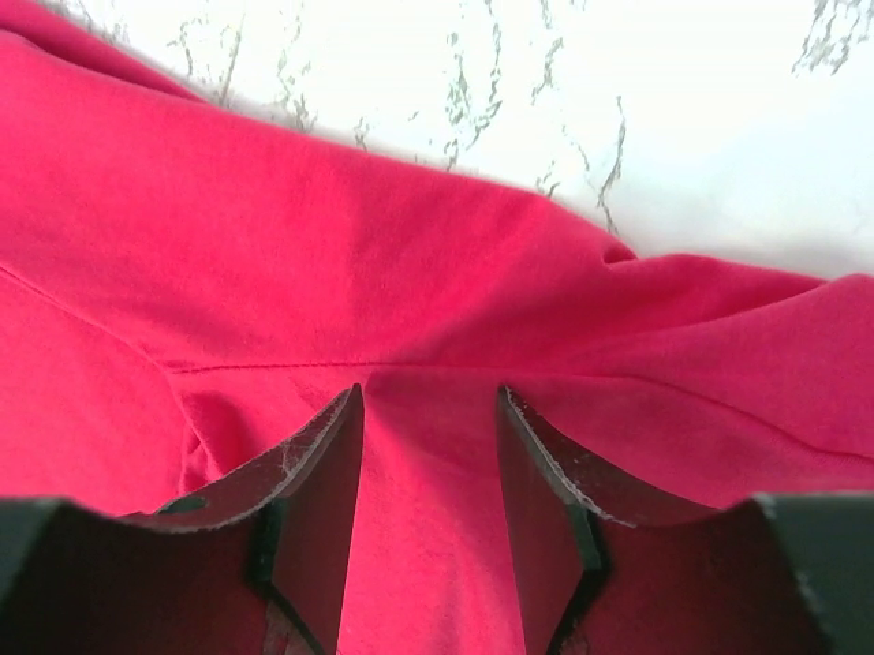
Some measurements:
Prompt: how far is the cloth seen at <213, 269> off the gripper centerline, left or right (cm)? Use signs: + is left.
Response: 6.6

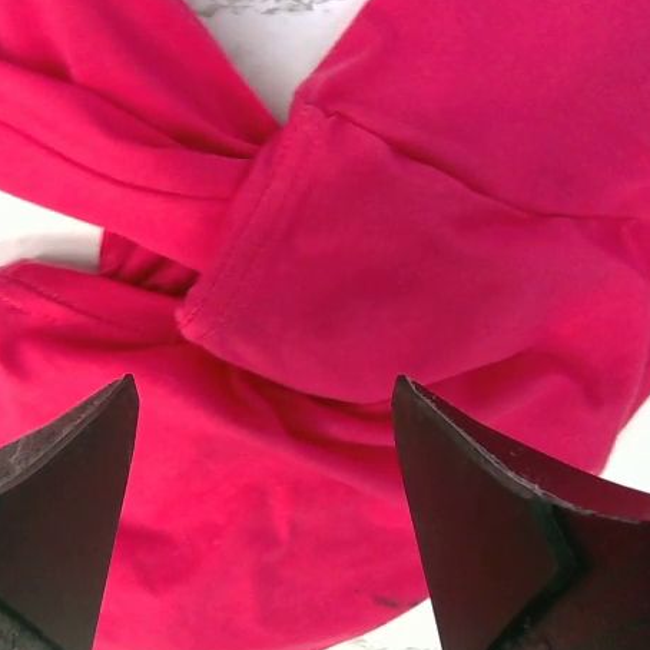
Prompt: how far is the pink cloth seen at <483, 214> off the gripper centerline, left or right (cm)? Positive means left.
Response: -7.6

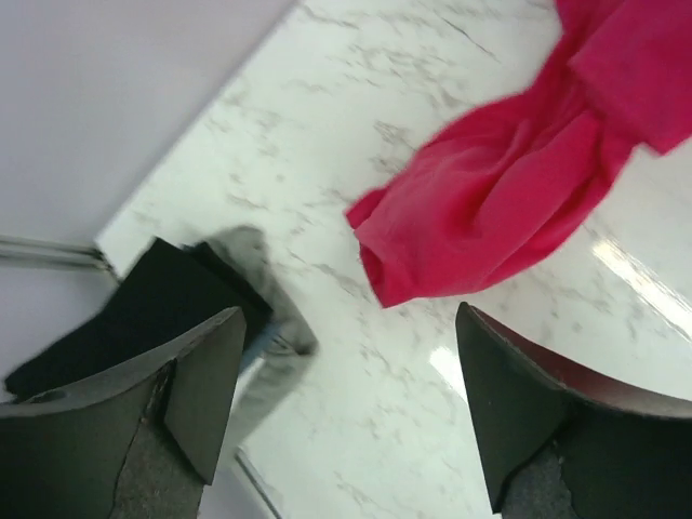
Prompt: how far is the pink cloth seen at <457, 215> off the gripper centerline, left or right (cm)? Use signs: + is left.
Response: -9.5

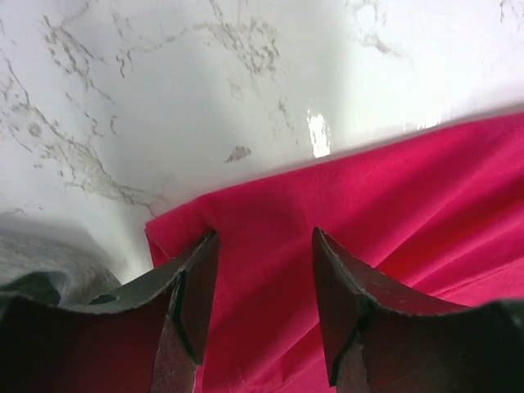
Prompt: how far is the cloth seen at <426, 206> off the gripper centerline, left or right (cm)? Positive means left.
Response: -8.4

